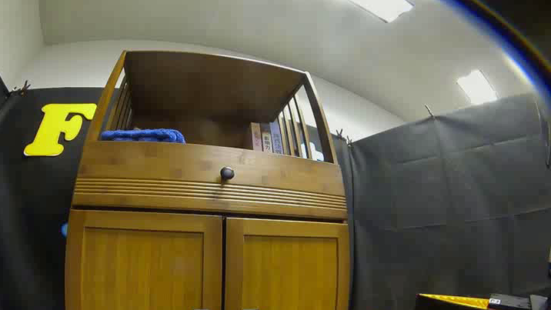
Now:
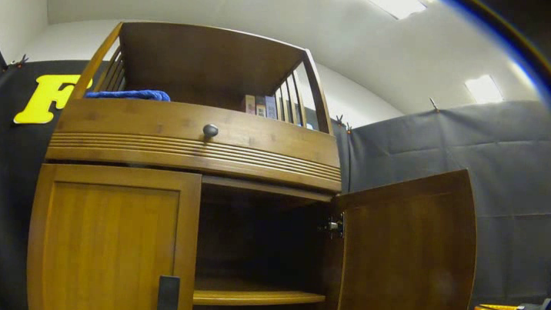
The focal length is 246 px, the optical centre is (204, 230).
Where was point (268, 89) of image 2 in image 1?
[272, 115]
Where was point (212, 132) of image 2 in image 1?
[229, 174]
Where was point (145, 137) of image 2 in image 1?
[167, 181]
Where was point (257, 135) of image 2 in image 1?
[269, 172]
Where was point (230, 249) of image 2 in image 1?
hidden
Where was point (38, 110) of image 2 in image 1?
[48, 141]
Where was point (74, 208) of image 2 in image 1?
[106, 252]
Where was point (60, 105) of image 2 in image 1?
[69, 136]
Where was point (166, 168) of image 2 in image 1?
[189, 210]
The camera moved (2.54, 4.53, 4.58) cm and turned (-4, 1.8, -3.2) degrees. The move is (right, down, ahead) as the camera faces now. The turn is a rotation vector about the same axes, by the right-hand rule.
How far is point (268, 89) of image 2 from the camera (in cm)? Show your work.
In image 1: (272, 115)
Lens distortion: too large to triangulate
Depth by eye ≈ 78.2 cm
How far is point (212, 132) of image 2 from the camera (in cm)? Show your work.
In image 1: (229, 174)
Lens distortion: too large to triangulate
Depth by eye ≈ 39.0 cm
